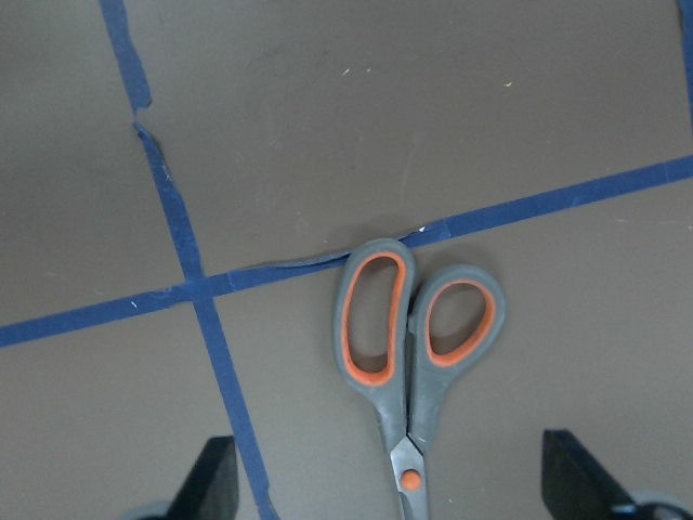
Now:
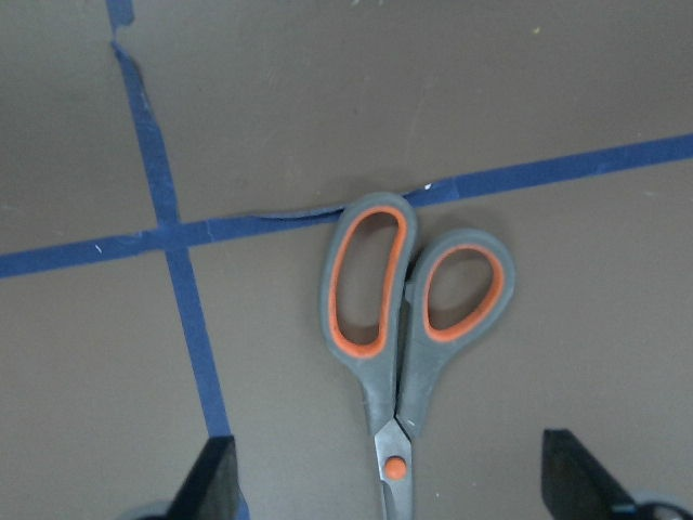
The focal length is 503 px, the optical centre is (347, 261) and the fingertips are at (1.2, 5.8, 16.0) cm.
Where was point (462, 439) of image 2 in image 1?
[469, 449]
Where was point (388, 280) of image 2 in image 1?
[392, 315]
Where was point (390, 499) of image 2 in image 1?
[408, 508]
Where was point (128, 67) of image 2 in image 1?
[150, 144]
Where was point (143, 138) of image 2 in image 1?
[167, 204]
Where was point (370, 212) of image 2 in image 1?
[372, 258]
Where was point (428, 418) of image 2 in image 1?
[437, 433]
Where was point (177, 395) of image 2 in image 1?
[211, 428]
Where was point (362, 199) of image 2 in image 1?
[364, 246]
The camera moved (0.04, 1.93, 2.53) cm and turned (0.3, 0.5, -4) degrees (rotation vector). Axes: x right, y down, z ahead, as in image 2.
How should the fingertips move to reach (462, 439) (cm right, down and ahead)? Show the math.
In image 1: (469, 449)
Lens distortion: small
Without the rotation = (469, 449) rotated by (-0.3, -0.5, 4) degrees = (451, 460)
Disparity in y = 460 - 439 = 21 px
Pixels from centre = 460 - 261 = 199 px
Depth = (focal length × move down - pixels from centre × move ahead) / disparity = (503 × 1.93 - 199 × 2.53) / 21 = (970.79 - 503.47) / 21 = 467.32 / 21 = 22.3 cm
Right of the camera = (x - centre x) × depth / focal length = (462 - 347) × 22.3 / 503 = 5.1 cm
Down from the camera = (y - centre y) × depth / focal length = (439 - 261) × 22.3 / 503 = 7.9 cm
From the fingertips = (right, down, depth) - fingertips = (5.1, 7.9, 22.3) - (1.2, 5.8, 16.0) = (3.9, 2.1, 6.3) cm
If I closed now, would that point be between the fingertips? no
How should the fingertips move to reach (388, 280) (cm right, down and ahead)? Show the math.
In image 1: (392, 315)
Lens distortion: small
Without the rotation = (392, 315) rotated by (-0.3, -0.5, 4) degrees = (384, 320)
Disparity in y = 320 - 280 = 40 px
Pixels from centre = 320 - 261 = 59 px
Depth = (focal length × move down - pixels from centre × move ahead) / disparity = (503 × 1.93 - 59 × 2.53) / 40 = (970.79 - 149.27) / 40 = 821.52 / 40 = 20.5 cm
Right of the camera = (x - centre x) × depth / focal length = (388 - 347) × 20.5 / 503 = 1.7 cm
Down from the camera = (y - centre y) × depth / focal length = (280 - 261) × 20.5 / 503 = 0.8 cm
From the fingertips = (right, down, depth) - fingertips = (1.7, 0.8, 20.5) - (1.2, 5.8, 16.0) = (0.5, -5.0, 4.5) cm
If I closed now, would that point be between the fingertips? no
